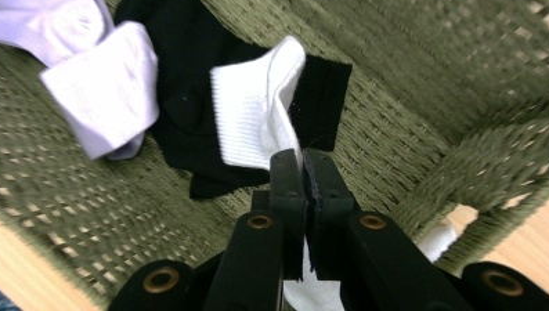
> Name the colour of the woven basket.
Olive green
> Out of the spot at pixel (544, 130) and the spot at pixel (266, 13), which one is the farther away?
The spot at pixel (266, 13)
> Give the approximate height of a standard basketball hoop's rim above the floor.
About 3.05 metres (10 feet)
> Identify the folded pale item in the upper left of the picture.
A sock
> What's the depth of the spot at (187, 94) in this frame in inches?
Approx. 9.3 inches
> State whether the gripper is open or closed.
The gripper is closed, or very nearly so.
